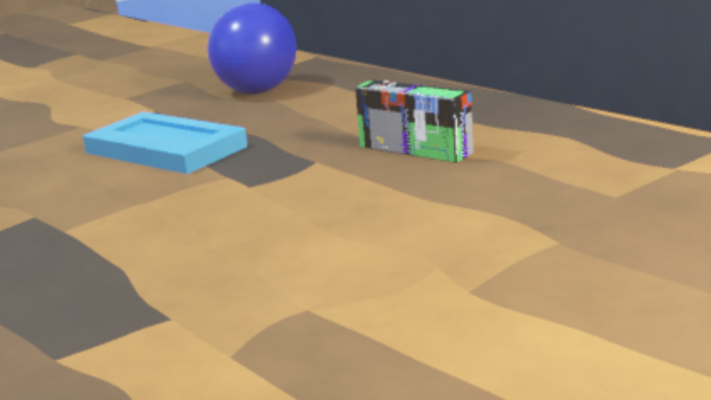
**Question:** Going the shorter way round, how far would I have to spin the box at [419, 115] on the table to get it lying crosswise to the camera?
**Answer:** About 39°

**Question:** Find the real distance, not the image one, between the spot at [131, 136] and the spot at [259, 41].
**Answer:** About 5.1 inches

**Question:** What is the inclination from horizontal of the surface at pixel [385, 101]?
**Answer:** About 90°

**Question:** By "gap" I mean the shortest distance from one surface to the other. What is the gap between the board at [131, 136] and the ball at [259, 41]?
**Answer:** About 2.7 inches

